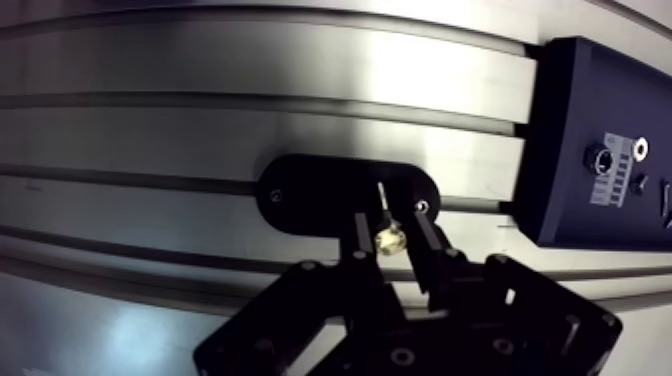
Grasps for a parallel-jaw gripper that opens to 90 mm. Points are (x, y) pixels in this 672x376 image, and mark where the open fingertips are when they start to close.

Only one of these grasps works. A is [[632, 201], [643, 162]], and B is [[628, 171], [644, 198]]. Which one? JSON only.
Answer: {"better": "B", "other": "slips"}

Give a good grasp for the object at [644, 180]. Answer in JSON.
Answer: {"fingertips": [[630, 170], [645, 193]]}

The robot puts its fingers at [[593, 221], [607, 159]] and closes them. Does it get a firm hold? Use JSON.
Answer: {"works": false, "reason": "finger_hits_object"}

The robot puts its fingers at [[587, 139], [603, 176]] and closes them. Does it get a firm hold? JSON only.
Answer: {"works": true}

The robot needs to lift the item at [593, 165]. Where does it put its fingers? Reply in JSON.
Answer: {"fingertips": [[587, 190], [602, 126]]}

